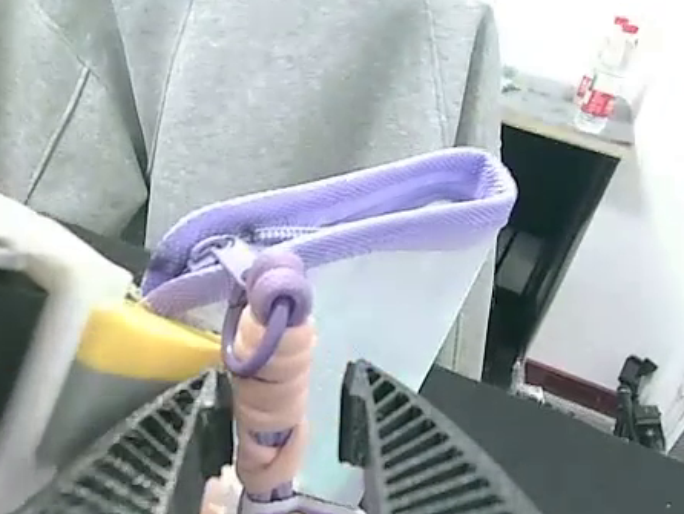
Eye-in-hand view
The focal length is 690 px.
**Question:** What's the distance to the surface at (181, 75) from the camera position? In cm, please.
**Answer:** 59 cm

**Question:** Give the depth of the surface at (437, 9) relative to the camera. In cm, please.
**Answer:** 58 cm

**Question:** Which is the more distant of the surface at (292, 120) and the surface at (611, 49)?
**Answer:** The surface at (611, 49)

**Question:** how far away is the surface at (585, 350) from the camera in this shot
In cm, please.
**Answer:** 184 cm

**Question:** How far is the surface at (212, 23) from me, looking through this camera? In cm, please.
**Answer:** 58 cm

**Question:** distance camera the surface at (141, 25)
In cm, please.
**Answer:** 59 cm

